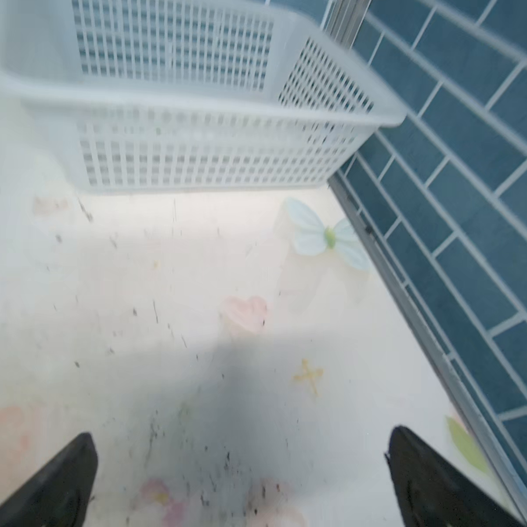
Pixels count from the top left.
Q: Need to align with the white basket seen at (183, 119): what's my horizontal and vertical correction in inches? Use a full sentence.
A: In the plane perpendicular to the gripper's axis, the tool must move to align with the white basket seen at (183, 119) by 1.5 inches to the left and 3.3 inches up.
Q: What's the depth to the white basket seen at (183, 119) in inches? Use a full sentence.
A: Looking through the camera, the white basket seen at (183, 119) is about 8.8 inches away.
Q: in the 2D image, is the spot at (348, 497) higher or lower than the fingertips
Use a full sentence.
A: The spot at (348, 497) is lower in the 2D image.
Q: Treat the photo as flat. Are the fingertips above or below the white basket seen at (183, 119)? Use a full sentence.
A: In the photo, the fingertips are below the white basket seen at (183, 119).
